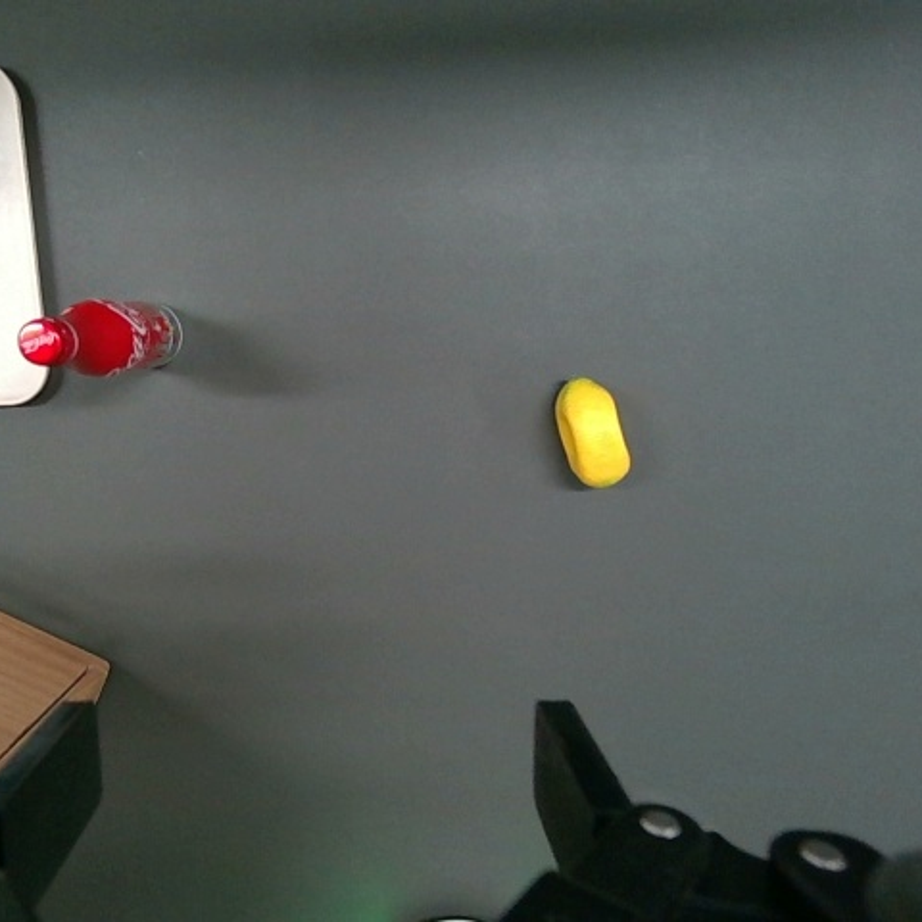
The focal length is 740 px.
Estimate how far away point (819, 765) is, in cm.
64.0
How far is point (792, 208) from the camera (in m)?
0.558
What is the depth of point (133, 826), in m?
0.683
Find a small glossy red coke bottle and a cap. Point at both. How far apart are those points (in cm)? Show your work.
Small glossy red coke bottle: pixel (100, 337), depth ≈ 46.1 cm
Cap: pixel (45, 340), depth ≈ 42.6 cm
Offset in the image plane ≈ 2.2 cm
Depth offset = 46.1 − 42.6 = 3.5 cm
Total distance = √(offset in the image plane² + depth offset²) = √(2.2² + 3.5²) = 4.1 cm
